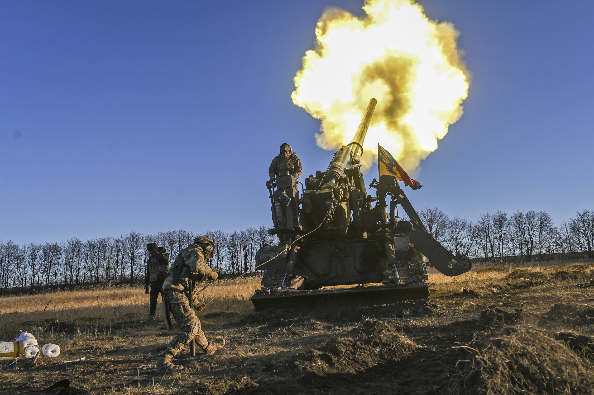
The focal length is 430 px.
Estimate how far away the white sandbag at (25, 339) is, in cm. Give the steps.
Edges: (15, 340), (37, 340)
True size ~ 32.4 cm
Size in pixels = 37 - 15 = 22 px
Distance = focal length * true size / size in pixels = 430 * 32.4 / 22 = 633.3 cm
